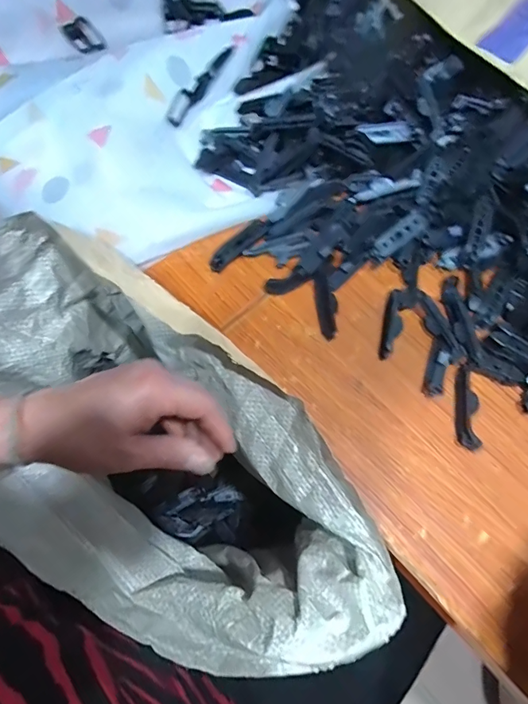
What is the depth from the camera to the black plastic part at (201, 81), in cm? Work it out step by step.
Opposite edges: (233, 45), (168, 122)
True size parallel to the image plane: about 11.8 cm
Apparent size = sqrt((233 - 168)^2 + (122 - 45)^2) = 101 px
Focal length: about 440 px
Depth = focal length * true size / apparent size = 440 * 11.8 / 101 = 51.4 cm
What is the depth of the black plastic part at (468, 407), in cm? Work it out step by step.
Opposite edges: (464, 364), (470, 451)
True size parallel to the image plane: about 7.7 cm
Apparent size = sqrt((470 - 464)^2 + (451 - 364)^2) = 87 px
Depth = focal length * true size / apparent size = 440 * 7.7 / 87 = 38.9 cm
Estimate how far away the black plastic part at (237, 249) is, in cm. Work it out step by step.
Opposite edges: (210, 268), (269, 220)
True size parallel to the image plane: about 7.5 cm
Apparent size = sqrt((269 - 210)^2 + (268 - 220)^2) = 76 px
Depth = focal length * true size / apparent size = 440 * 7.5 / 76 = 43.4 cm
